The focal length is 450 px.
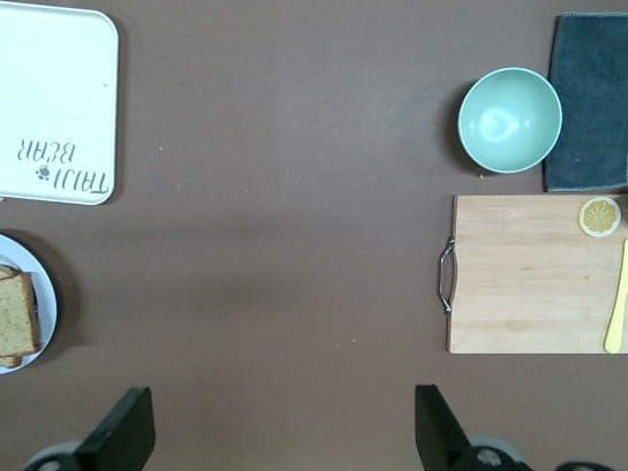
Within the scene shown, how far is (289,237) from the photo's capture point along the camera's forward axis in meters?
0.65

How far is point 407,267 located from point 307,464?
13.97 inches

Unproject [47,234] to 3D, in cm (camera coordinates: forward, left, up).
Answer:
(65.6, 39.4, 0.2)

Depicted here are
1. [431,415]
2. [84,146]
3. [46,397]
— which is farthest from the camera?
[46,397]

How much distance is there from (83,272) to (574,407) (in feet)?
2.55

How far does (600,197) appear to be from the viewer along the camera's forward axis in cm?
62.4

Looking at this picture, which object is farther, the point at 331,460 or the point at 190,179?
the point at 331,460

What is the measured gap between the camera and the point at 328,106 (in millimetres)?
619

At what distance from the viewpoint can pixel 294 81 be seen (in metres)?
0.61

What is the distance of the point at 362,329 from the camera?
0.67 metres

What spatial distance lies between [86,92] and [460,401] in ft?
2.34

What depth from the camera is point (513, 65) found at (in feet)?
1.99

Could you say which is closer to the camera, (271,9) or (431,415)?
(431,415)

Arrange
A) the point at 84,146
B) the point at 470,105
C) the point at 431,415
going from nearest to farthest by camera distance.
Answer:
the point at 431,415
the point at 470,105
the point at 84,146

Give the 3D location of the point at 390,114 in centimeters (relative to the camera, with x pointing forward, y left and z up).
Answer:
(62.0, -10.6, 16.9)

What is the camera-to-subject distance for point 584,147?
0.62 m

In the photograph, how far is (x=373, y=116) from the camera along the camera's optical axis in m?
0.62

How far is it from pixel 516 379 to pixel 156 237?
58.4 cm

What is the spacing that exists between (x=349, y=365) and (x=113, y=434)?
58.9cm

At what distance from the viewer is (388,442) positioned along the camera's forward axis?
70.1 cm

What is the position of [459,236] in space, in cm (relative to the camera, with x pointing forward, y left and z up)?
(63.8, -20.8, -0.1)

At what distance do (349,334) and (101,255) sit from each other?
15.27 inches
